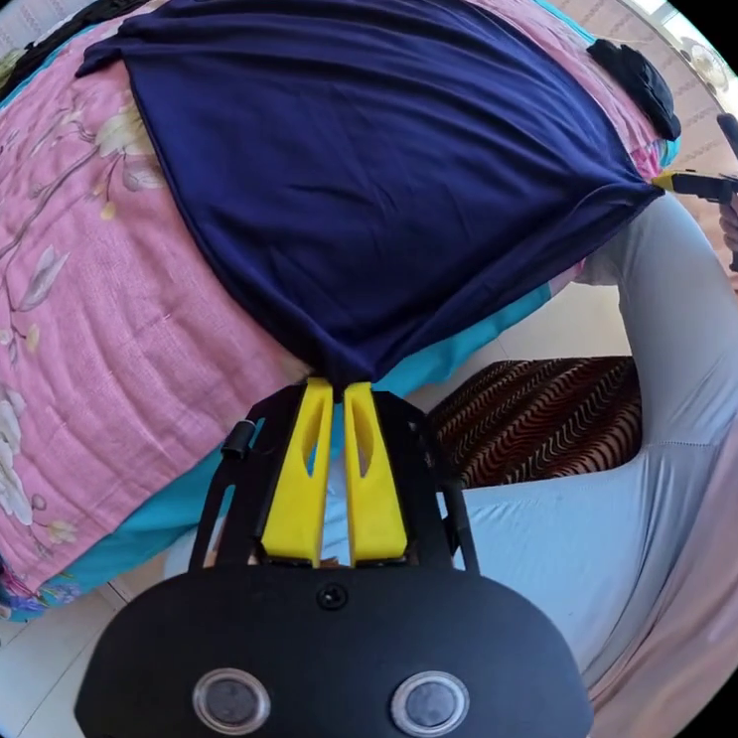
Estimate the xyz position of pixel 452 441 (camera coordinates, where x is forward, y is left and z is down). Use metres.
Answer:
(0.462, -0.145, 0.123)

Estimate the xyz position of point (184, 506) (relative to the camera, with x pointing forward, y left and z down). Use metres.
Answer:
(0.134, 0.112, 0.084)

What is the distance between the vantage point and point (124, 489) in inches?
4.31

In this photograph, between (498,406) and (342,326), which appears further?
(498,406)

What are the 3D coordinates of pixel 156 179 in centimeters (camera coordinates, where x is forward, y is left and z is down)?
(10.0, 11.0, -10.3)

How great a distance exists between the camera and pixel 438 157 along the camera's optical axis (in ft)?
0.428

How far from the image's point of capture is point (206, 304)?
0.111m

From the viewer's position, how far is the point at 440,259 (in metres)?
0.139

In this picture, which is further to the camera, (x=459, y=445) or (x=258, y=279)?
(x=459, y=445)

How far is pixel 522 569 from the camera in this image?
0.404ft

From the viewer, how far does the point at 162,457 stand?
0.114 meters

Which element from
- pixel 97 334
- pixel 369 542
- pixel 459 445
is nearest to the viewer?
pixel 369 542

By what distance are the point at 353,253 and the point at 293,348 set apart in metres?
0.053

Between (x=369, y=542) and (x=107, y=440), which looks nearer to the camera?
(x=369, y=542)

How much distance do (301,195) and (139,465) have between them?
0.162 meters

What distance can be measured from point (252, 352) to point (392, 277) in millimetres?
77

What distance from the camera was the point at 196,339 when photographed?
0.364ft

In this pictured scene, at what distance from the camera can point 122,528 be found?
0.114m

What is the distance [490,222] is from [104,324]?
213 millimetres

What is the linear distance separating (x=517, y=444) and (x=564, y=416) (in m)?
0.070

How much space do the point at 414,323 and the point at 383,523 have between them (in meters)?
0.103

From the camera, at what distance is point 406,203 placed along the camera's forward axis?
5.04 inches

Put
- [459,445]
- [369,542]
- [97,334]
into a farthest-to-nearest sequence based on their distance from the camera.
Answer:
[459,445] > [97,334] > [369,542]
